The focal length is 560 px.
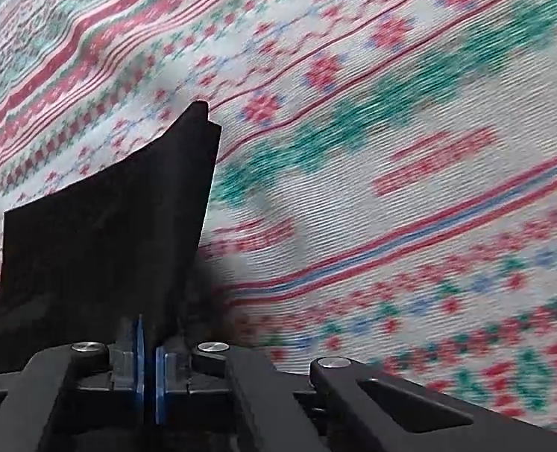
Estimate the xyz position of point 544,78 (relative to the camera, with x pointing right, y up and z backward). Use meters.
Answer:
(0.074, 0.038, -0.136)

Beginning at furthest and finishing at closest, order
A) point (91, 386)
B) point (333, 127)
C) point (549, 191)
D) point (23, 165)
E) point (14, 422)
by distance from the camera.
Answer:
point (23, 165), point (333, 127), point (549, 191), point (91, 386), point (14, 422)

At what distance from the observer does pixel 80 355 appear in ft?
0.293

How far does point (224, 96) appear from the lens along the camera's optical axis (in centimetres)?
20.6

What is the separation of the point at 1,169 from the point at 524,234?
0.964 ft

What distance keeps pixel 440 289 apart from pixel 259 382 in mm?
72

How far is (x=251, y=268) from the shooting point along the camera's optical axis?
17.8 centimetres

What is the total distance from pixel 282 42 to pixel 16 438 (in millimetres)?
170

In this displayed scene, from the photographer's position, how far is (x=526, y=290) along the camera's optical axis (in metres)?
0.127

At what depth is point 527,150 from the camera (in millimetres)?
135

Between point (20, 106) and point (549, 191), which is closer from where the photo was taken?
point (549, 191)

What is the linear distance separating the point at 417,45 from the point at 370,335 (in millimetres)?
87

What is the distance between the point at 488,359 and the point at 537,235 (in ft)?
0.105

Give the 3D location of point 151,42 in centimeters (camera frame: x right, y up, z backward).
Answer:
(-5.7, 8.5, -24.2)

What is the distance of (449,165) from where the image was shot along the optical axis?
0.148 m

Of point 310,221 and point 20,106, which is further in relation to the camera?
point 20,106

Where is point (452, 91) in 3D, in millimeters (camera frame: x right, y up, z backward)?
(51, 37, -153)

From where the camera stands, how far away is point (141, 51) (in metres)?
0.244

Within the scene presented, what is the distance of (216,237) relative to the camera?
0.190 meters

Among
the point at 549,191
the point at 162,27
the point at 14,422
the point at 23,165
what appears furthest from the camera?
the point at 23,165

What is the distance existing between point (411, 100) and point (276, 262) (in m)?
0.064

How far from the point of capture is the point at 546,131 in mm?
133
